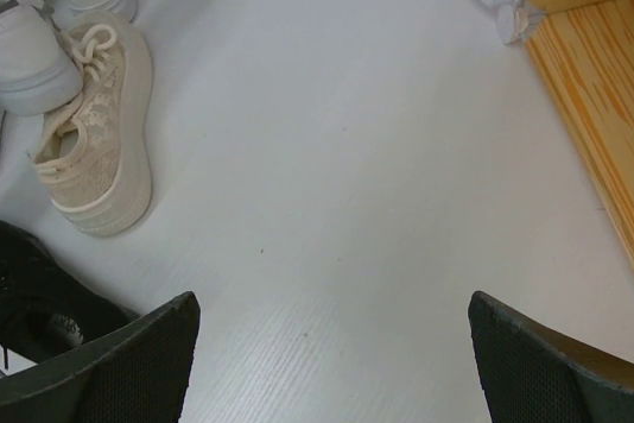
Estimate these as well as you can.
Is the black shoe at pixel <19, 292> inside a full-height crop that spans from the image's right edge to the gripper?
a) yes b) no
b)
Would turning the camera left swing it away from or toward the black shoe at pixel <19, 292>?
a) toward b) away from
a)
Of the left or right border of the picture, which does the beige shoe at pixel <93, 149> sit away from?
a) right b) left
a)
